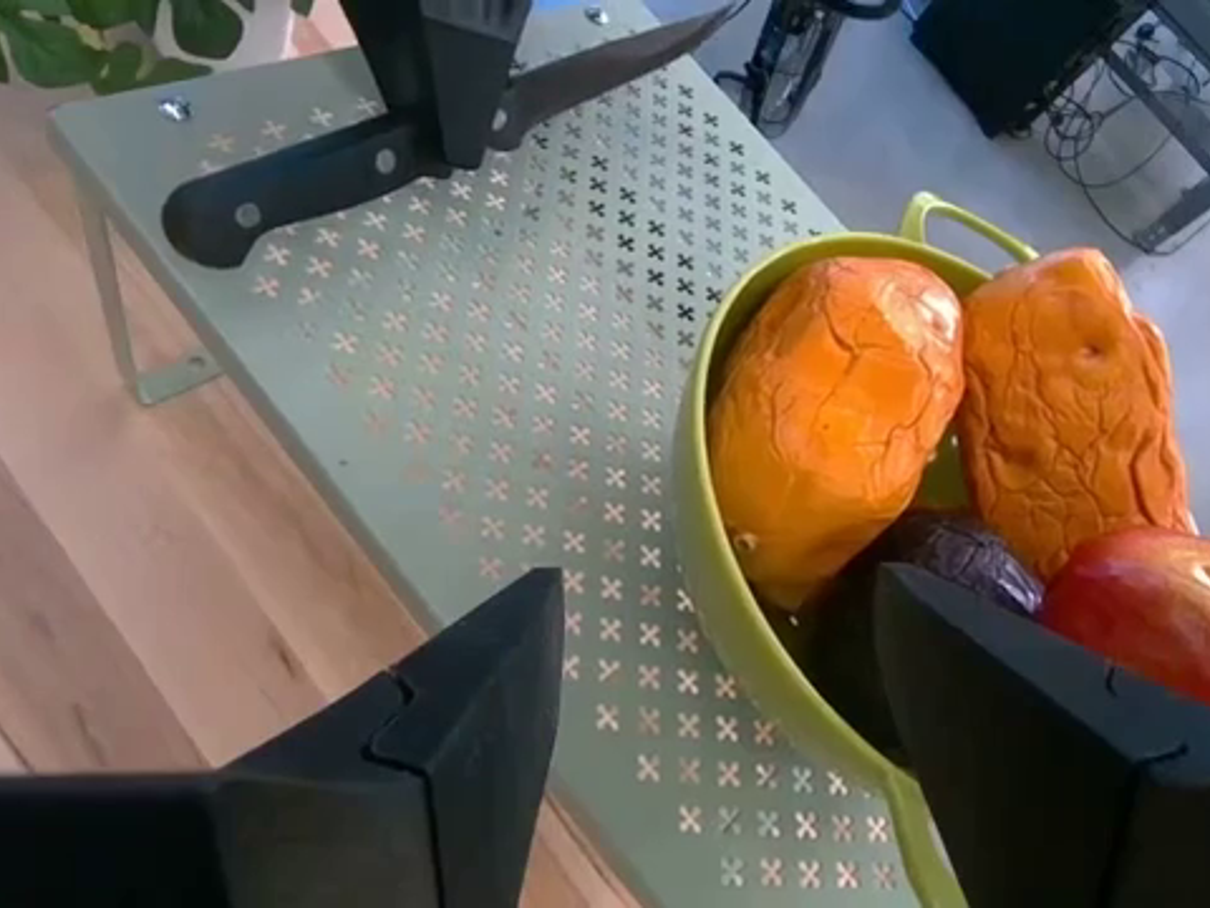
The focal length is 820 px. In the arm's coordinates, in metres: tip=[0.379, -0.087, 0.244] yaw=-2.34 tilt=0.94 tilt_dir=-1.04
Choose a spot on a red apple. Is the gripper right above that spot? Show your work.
Red apple: at (1170, 601)
Spot straight below the gripper: (547, 741)
Gap right in the image ~ 0.084 m
Gap up in the image ~ 0.010 m
Image right, in the arm's axes = (cos(yaw), sin(yaw)) = (cos(-2.34), sin(-2.34)) = (-0.696, -0.718)
Image up, in the arm's axes = (-sin(yaw), cos(yaw)) = (0.718, -0.696)
Move = gap right * image right + gap up * image up = 0.084 * (-0.696, -0.718) + 0.010 * (0.718, -0.696) = (-0.051, -0.067) m
Goal = tip + move = (0.379, -0.087) + (-0.051, -0.067) = (0.328, -0.154) m
Distance to move = sqrt((-0.051)**2 + (-0.067)**2) = 0.084 m
Lined up (within 0.02 m)? 0.084 >= 0.02, so no
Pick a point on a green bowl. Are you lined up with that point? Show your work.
Green bowl: at (737, 629)
Spot straight below the gripper: (547, 741)
Gap right in the image ~ 0.023 m
Gap up in the image ~ 0.012 m
Image right, in the arm's axes = (cos(yaw), sin(yaw)) = (cos(-2.34), sin(-2.34)) = (-0.696, -0.718)
Image up, in the arm's axes = (-sin(yaw), cos(yaw)) = (0.718, -0.696)
Move = gap right * image right + gap up * image up = 0.023 * (-0.696, -0.718) + 0.012 * (0.718, -0.696) = (-0.007, -0.025) m
Goal = tip + move = (0.379, -0.087) + (-0.007, -0.025) = (0.372, -0.112) m
Distance to move = sqrt((-0.007)**2 + (-0.025)**2) = 0.026 m
Lined up (within 0.02 m)? 0.026 >= 0.02, so no
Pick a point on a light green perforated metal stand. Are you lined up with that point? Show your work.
Light green perforated metal stand: at (452, 329)
Spot straight below the gripper: (547, 741)
Gap right in the image ~ -0.039 m
Gap up in the image ~ 0.112 m
Image right, in the arm's axes = (cos(yaw), sin(yaw)) = (cos(-2.34), sin(-2.34)) = (-0.696, -0.718)
Image up, in the arm's axes = (-sin(yaw), cos(yaw)) = (0.718, -0.696)
Move = gap right * image right + gap up * image up = -0.039 * (-0.696, -0.718) + 0.112 * (0.718, -0.696) = (0.108, -0.050) m
Goal = tip + move = (0.379, -0.087) + (0.108, -0.050) = (0.487, -0.137) m
Distance to move = sqrt(0.108**2 + (-0.050)**2) = 0.119 m
Lined up (within 0.02 m)? 0.119 >= 0.02, so no
